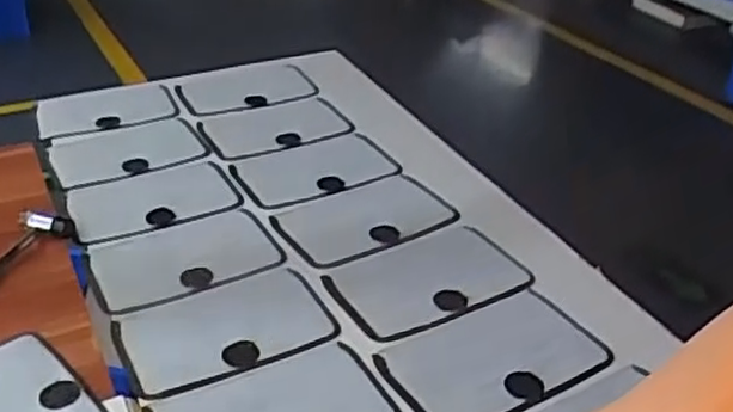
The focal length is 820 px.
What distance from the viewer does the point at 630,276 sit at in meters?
1.958

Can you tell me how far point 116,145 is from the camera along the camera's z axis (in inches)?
46.41

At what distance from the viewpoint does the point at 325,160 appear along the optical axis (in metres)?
1.147

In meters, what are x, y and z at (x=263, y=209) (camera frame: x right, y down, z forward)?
(-0.131, 0.005, 1.051)

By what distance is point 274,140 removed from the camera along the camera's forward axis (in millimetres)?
1195

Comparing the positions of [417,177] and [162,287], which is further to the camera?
[417,177]

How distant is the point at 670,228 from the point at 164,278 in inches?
59.22

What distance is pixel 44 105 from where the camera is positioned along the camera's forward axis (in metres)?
1.245

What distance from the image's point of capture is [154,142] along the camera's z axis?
46.48 inches

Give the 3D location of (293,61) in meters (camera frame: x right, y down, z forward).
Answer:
(-0.119, -0.236, 1.346)

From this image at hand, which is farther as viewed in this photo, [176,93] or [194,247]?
[176,93]

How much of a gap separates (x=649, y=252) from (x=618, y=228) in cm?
10.0

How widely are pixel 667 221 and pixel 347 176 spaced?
1270mm

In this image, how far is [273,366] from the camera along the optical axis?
820 millimetres

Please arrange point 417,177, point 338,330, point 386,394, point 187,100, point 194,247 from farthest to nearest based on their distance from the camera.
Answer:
point 187,100 → point 417,177 → point 194,247 → point 338,330 → point 386,394

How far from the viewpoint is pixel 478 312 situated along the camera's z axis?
2.927 feet

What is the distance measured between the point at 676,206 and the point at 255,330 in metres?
1.558

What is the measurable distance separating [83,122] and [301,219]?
1.366 feet

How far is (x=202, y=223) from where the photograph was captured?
1.032 metres

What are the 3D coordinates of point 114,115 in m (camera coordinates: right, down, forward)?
(-0.388, -0.140, 1.265)

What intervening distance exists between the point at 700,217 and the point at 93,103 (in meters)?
1.529

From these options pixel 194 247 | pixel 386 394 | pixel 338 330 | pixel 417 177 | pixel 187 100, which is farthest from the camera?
pixel 187 100
